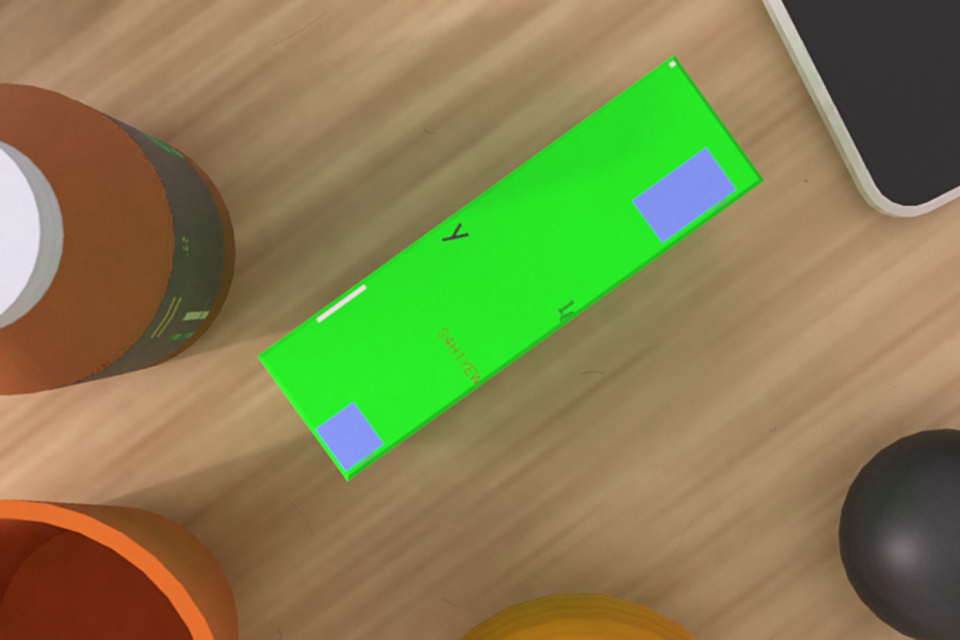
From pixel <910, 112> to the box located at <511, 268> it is 11cm.
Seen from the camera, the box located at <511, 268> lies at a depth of 28cm.
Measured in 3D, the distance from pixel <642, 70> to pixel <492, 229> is 9cm.
